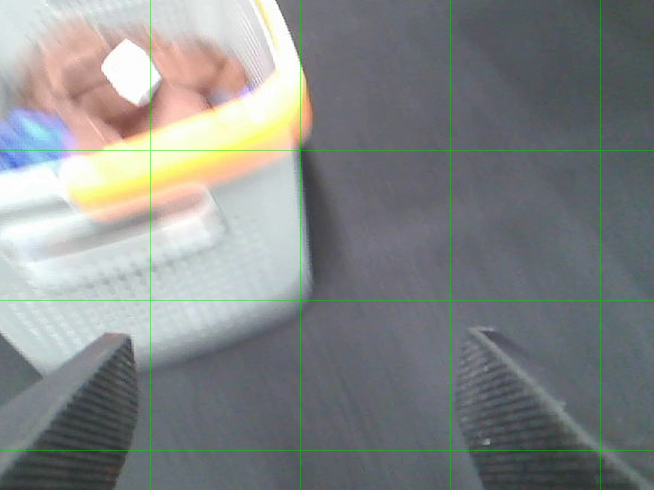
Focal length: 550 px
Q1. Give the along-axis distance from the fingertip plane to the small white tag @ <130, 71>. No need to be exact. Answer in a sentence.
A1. The fingertips would draw even with the small white tag @ <130, 71> after a forward move of 37 centimeters.

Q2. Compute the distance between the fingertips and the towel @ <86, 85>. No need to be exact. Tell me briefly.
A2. Straight-line range from the fingertips to the towel @ <86, 85>: 42 centimeters.

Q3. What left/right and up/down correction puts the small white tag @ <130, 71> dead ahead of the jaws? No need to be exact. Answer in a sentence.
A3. Relative to where the gripper currently aims, the small white tag @ <130, 71> lies 13 centimeters to the left and 3 centimeters up.

